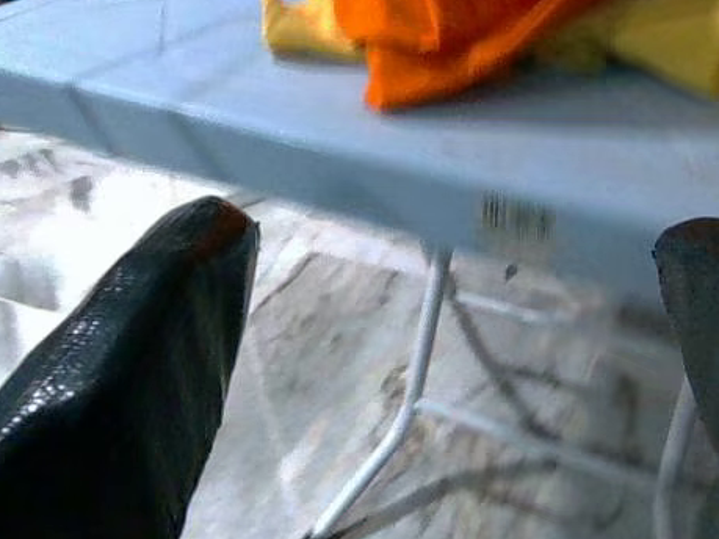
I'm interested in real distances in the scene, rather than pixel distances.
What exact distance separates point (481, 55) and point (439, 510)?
0.751 metres

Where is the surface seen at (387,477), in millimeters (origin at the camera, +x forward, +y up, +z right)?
(933, -295, 42)

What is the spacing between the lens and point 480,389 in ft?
3.357

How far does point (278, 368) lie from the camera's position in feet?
3.598

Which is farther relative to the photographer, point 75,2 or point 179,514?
point 75,2

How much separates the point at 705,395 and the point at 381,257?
3.919 feet

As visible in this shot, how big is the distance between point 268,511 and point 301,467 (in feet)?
0.246

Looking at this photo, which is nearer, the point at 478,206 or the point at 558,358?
the point at 478,206

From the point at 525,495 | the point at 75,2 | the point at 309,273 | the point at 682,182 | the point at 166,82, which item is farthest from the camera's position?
the point at 309,273

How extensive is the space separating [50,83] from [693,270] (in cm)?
33.4

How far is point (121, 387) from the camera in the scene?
64mm

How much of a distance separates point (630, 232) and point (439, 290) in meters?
0.559

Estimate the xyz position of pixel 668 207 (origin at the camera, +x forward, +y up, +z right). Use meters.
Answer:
(0.236, 0.024, 0.119)

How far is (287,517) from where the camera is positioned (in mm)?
906

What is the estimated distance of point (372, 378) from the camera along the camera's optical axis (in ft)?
3.494

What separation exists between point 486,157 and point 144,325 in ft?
0.721

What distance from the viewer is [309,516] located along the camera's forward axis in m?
0.905

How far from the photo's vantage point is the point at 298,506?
91.6cm

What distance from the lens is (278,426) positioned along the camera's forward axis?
101.4cm

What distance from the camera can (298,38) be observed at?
33.6cm

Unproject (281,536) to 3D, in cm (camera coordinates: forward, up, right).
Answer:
(88.7, -35.5, -10.3)

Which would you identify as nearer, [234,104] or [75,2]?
[234,104]

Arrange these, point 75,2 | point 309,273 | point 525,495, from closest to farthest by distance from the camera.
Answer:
point 75,2
point 525,495
point 309,273
